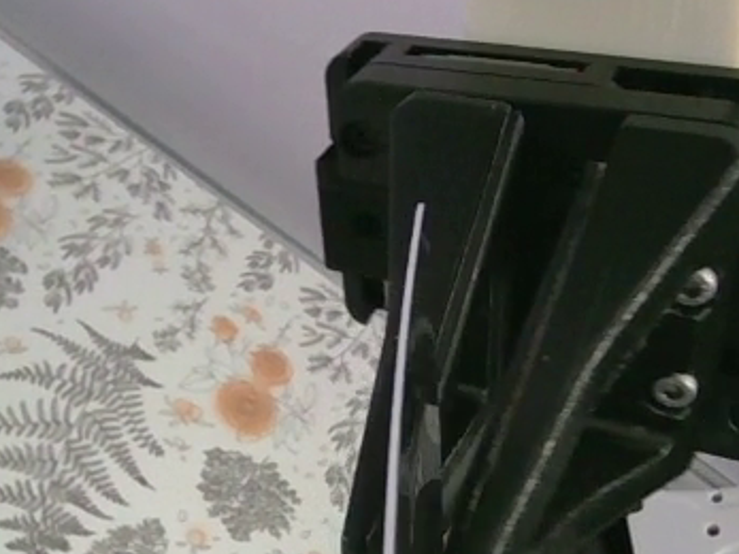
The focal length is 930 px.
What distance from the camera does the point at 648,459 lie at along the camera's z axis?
15.0cm

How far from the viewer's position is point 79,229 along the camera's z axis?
22.82 inches

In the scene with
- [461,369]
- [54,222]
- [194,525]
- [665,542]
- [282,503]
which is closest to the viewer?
[461,369]

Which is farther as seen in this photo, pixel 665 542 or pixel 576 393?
pixel 665 542

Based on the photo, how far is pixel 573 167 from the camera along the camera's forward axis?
5.80 inches

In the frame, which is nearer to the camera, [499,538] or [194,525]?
[499,538]

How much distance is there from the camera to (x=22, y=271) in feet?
1.756

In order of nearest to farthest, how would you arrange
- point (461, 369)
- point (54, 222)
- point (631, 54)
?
1. point (461, 369)
2. point (631, 54)
3. point (54, 222)

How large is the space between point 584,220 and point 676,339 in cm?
3.1

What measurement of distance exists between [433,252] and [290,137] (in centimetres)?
60.2

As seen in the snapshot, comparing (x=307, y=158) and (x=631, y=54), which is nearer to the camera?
(x=631, y=54)

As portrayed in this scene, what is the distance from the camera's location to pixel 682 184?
131 mm

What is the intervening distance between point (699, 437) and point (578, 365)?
0.060 metres

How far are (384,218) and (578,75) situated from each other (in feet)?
0.141

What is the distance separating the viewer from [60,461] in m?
0.474

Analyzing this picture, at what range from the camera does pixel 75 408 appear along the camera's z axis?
498 mm

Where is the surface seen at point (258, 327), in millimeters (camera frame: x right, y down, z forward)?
(-73, 33, 610)

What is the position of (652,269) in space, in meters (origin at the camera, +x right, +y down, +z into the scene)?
(0.039, -0.001, 0.125)

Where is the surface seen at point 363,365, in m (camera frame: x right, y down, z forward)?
(-0.004, 0.062, 0.642)

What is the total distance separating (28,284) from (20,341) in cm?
4.1

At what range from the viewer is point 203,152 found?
740 millimetres

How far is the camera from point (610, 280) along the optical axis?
125mm
